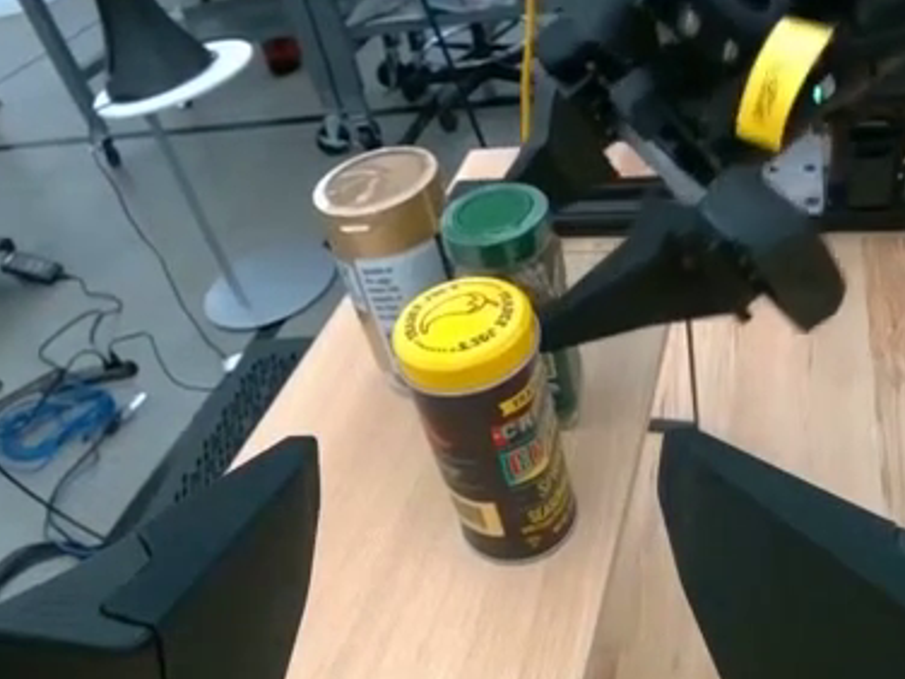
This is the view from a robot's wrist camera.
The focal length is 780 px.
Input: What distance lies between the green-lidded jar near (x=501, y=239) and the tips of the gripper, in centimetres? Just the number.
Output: 19.6
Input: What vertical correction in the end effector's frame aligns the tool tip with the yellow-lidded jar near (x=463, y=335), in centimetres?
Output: down 3.2
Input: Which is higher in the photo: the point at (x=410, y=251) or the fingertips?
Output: the point at (x=410, y=251)
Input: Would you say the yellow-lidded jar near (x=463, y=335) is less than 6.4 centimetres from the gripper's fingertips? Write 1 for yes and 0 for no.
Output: 0
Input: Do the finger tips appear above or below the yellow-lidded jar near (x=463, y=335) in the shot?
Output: below
